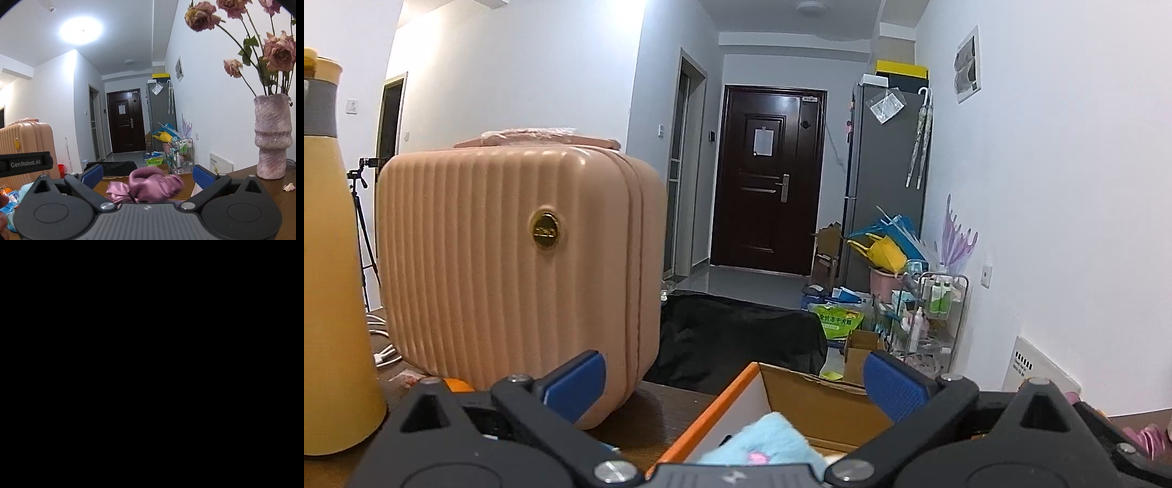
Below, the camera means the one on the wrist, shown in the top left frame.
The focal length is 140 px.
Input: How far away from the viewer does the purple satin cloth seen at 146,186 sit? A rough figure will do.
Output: About 15 centimetres.
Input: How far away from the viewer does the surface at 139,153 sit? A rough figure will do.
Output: About 453 centimetres.
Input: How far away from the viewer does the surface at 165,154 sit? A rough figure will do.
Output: About 265 centimetres.
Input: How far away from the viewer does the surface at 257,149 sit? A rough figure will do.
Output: About 59 centimetres.
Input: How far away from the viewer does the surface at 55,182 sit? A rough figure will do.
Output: About 7 centimetres.
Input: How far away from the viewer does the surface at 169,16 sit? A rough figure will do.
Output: About 158 centimetres.
